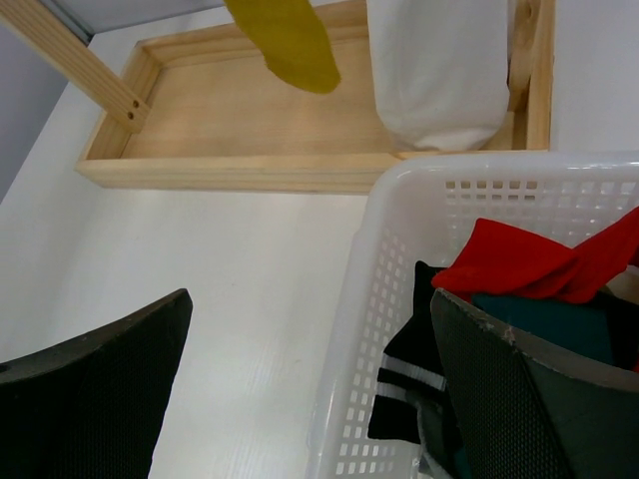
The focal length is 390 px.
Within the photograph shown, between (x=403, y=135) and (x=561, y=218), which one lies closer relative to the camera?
(x=561, y=218)

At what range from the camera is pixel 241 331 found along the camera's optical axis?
1.292 feet

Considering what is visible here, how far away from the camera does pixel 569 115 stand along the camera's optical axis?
0.359 metres

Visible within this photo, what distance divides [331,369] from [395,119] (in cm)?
18.9

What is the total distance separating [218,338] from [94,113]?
0.506 m

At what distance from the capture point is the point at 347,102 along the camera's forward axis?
461 mm

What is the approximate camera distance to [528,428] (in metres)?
0.082

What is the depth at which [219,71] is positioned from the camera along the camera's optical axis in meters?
0.576

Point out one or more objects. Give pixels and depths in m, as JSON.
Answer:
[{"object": "dark teal sock", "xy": [544, 319], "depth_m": 0.224}, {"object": "white perforated plastic basket", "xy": [364, 289], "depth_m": 0.256}, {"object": "red sock", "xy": [509, 264], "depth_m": 0.248}]

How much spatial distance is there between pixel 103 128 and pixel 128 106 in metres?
0.048

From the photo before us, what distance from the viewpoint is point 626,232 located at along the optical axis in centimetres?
22.3

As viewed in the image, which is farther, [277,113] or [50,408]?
[277,113]

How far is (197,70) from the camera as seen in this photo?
597 millimetres

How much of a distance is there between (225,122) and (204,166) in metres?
0.117

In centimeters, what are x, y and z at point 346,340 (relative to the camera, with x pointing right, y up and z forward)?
(1.7, -6.1, 24.5)

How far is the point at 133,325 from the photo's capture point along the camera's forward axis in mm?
105

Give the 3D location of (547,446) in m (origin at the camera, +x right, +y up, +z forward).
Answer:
(0.044, -0.040, 0.075)

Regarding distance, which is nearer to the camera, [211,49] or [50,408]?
[50,408]
